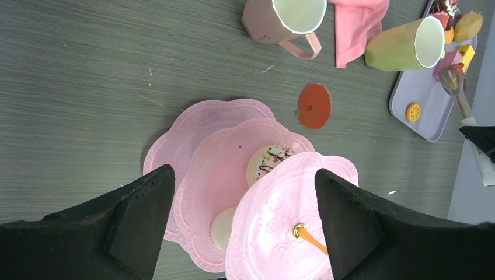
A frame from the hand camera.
Tell me the gap between the fingertips and the green mug located at (406, 48).
(A) 0.231 metres
(B) 0.420 metres
(C) 0.764 metres
(B)
